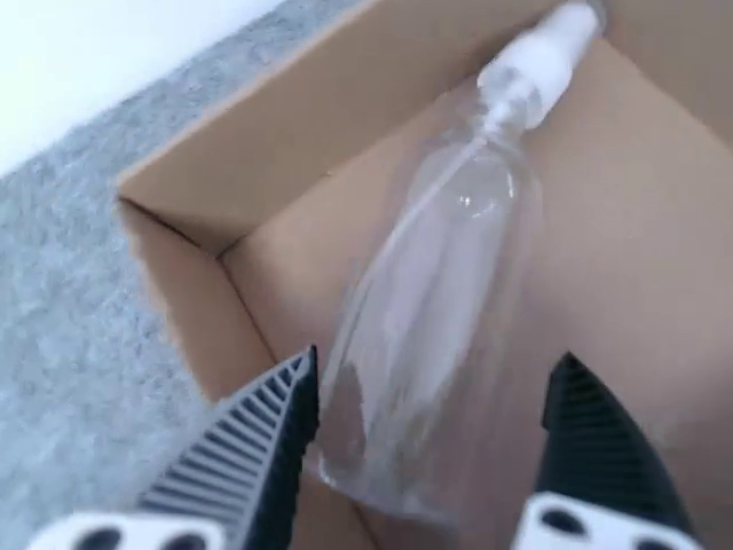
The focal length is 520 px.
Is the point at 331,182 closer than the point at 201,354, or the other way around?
the point at 201,354

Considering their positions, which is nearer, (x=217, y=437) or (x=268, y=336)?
(x=217, y=437)

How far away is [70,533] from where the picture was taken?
69mm

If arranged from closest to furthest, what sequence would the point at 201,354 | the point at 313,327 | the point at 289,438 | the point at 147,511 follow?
the point at 147,511
the point at 289,438
the point at 201,354
the point at 313,327

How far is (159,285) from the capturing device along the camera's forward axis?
0.135m

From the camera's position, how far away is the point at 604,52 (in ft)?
0.577

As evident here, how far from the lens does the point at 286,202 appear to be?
19.1 cm

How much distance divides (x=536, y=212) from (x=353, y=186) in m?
0.065

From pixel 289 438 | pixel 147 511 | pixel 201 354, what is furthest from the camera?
pixel 201 354

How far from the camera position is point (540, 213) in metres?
0.169

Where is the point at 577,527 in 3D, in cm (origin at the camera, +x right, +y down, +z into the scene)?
(3.0, 3.5, 7.3)

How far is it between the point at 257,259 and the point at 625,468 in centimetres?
14.0

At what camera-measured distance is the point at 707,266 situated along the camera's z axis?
155 mm

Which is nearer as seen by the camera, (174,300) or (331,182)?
(174,300)

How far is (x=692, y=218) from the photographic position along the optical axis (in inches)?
6.23

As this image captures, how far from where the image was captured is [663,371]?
0.153 metres

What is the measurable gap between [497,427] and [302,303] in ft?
0.253

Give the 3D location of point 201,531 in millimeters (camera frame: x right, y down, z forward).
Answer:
(-23, 35, 72)

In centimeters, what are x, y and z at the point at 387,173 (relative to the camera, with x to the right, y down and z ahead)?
(0.9, -3.8, 18.7)

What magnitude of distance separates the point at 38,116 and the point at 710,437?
11.76 inches

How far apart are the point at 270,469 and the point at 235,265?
11.6 cm

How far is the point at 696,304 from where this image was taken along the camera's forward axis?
15.4cm

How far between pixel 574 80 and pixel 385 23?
0.072 metres
